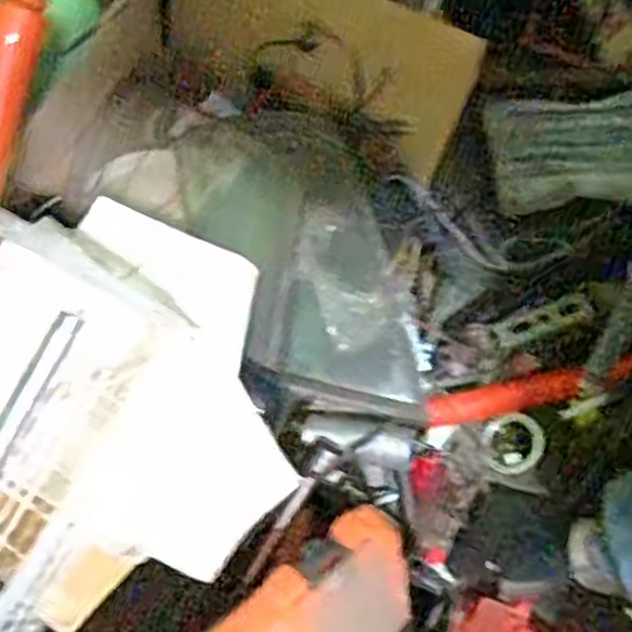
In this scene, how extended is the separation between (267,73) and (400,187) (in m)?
0.197

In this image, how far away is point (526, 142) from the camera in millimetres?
1016

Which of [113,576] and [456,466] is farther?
[456,466]

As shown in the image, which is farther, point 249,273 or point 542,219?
point 542,219

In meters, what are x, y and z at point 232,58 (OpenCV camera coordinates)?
(-0.091, -0.279, 0.897)

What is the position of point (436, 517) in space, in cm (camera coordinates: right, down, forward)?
(14.0, 23.4, 96.9)

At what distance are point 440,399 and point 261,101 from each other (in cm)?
40.3

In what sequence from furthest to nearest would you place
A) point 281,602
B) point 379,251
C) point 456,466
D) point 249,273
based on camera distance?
1. point 456,466
2. point 379,251
3. point 249,273
4. point 281,602

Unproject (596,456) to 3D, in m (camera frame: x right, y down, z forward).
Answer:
(0.328, 0.164, 0.986)

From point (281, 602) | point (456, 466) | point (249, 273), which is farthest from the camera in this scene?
point (456, 466)

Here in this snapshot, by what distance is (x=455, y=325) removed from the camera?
38.98 inches

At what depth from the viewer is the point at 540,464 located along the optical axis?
99.2 centimetres

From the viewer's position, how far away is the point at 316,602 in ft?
2.279

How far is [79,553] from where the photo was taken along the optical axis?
29.09 inches

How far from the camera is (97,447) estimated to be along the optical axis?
74.5cm

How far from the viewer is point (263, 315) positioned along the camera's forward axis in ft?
2.902

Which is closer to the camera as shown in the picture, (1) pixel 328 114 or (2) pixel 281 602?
(2) pixel 281 602

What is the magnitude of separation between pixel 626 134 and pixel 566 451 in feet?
1.263

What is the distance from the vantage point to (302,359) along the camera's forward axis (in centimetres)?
90.6

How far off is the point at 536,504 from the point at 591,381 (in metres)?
0.159

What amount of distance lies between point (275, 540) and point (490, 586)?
0.305m

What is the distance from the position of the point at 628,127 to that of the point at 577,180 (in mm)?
94

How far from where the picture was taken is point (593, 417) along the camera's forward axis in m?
0.992
